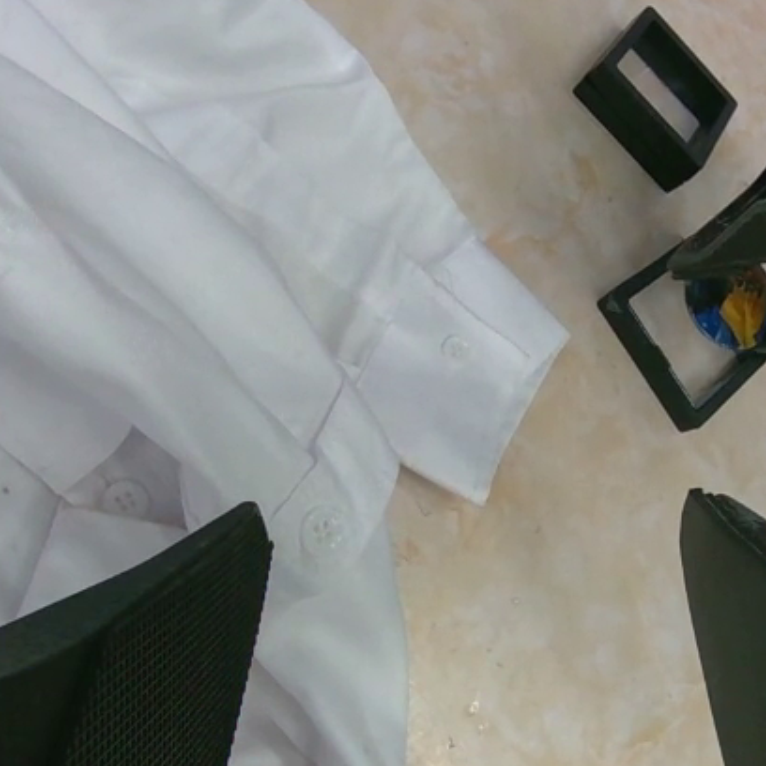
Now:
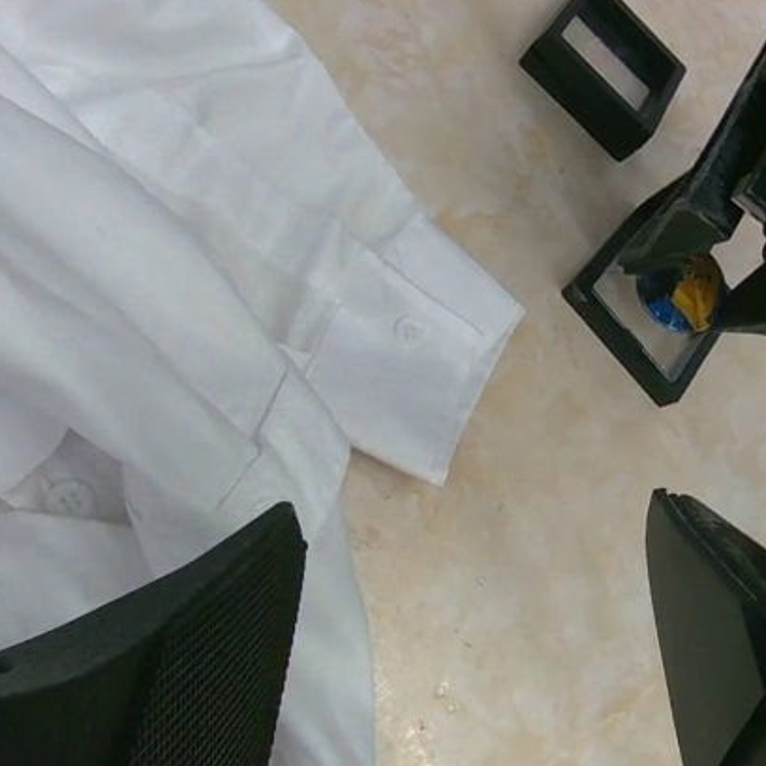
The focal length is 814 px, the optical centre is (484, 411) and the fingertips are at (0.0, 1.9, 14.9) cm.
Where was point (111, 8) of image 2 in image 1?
[187, 26]
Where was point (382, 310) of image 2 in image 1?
[430, 329]
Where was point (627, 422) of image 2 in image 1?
[665, 452]
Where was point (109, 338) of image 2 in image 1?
[180, 345]
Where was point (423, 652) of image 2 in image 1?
[456, 670]
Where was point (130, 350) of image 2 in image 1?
[199, 357]
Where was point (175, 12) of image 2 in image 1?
[247, 32]
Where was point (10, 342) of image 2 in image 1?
[90, 344]
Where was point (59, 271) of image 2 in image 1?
[134, 277]
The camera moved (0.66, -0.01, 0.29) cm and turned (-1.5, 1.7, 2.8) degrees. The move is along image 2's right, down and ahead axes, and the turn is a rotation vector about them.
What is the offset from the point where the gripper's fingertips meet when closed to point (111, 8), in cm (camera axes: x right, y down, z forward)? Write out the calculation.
Same point in image 1: (187, 26)
Lens distortion: small
Corrected for the turn = (187, 26) rotated by (1.5, -1.7, -2.8) degrees = (136, 11)
Disparity in x = 136 − 111 = 25 px
Pixels from centre = 136 − 484 = -348 px
Depth = (focal length × move right − pixels from centre × move ahead) / disparity = (814 × 0.66 − (-348) × 0.29) / 25 = (537.24 − (-100.92)) / 25 = 638.16 / 25 = 25.5 cm
Right of the camera ≈ -11.8 cm
Down from the camera ≈ -12.8 cm
Offset = (right, down, depth) − fingertips = (-11.8, -12.8, 25.5) − (0.0, 1.9, 14.9) = (-11.8, -14.7, 10.6) cm
Between the fingers? no
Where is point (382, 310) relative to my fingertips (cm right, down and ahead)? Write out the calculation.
Same point in image 1: (430, 329)
Lens distortion: small
Corrected for the turn = (430, 329) rotated by (1.5, -1.7, -2.8) degrees = (401, 311)
Disparity in x = 401 − 382 = 19 px
Pixels from centre = 401 − 484 = -83 px
Depth = (focal length × move right − pixels from centre × move ahead) / disparity = (814 × 0.66 − (-83) × 0.29) / 19 = (537.24 − (-24.07)) / 19 = 561.31 / 19 = 29.5 cm
Right of the camera = (x − centre x) × depth / focal length = (382 − 484) × 29.5 / 814 = -3.7 cm
Down from the camera = (y − centre y) × depth / focal length = (310 − 411) × 29.5 / 814 = -3.7 cm
Offset = (right, down, depth) − fingertips = (-3.7, -3.7, 29.5) − (0.0, 1.9, 14.9) = (-3.7, -5.6, 14.6) cm
Between the fingers? no
